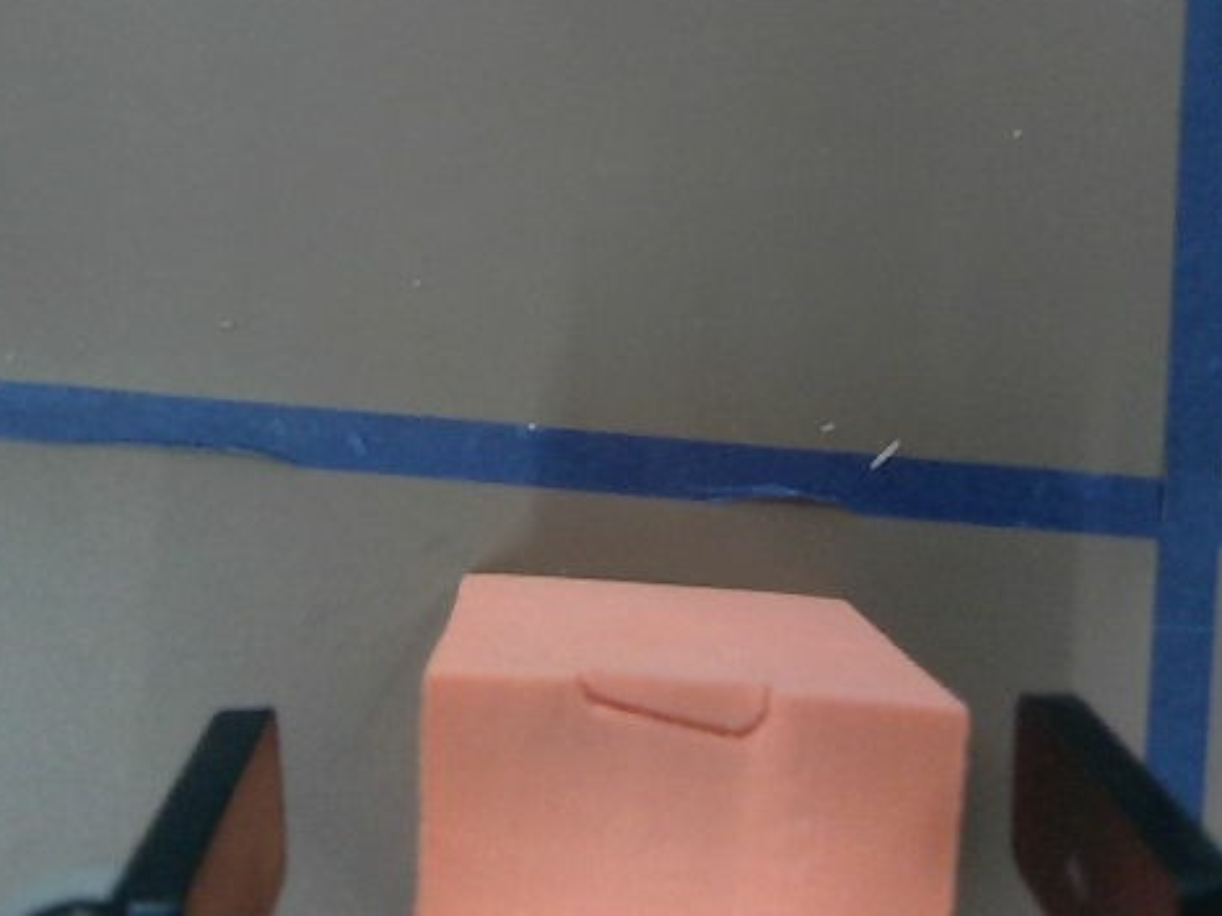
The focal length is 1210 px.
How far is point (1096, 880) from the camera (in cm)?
12.4
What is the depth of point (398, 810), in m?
0.193
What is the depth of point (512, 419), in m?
0.194
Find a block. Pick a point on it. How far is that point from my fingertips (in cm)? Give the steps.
Where the fingertips would meet: pixel (640, 731), depth ≈ 16.0 cm
Block: pixel (652, 748), depth ≈ 13.4 cm
Forward = object depth − fingertip depth = 13.4 − 16.0 = -2.6 cm
Right of the fingertips ≈ -0.1 cm
Down from the fingertips ≈ -0.8 cm
Distance = √(forward² + right² + down²) = √((-2.6)² + (-0.1)² + (-0.8)²) = 2.7 cm
